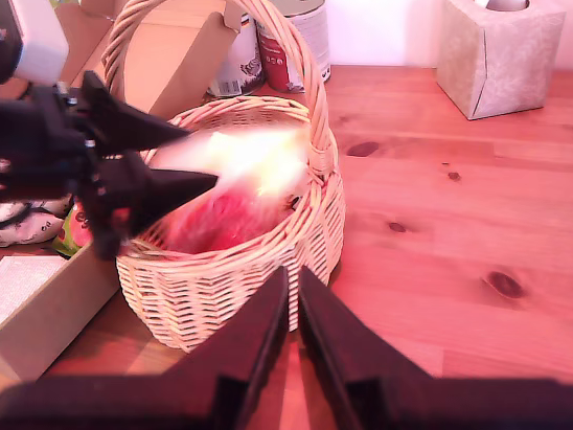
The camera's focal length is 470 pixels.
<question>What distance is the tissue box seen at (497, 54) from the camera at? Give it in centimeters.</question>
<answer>About 53.6 centimeters</answer>
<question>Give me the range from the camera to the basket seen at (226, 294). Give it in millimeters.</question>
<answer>About 323 millimeters</answer>
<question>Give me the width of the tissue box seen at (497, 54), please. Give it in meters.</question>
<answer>About 0.138 meters</answer>
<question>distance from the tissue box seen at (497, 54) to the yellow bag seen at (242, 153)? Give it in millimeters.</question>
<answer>About 325 millimeters</answer>
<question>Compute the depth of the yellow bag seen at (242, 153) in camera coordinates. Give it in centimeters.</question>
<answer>About 41.3 centimeters</answer>
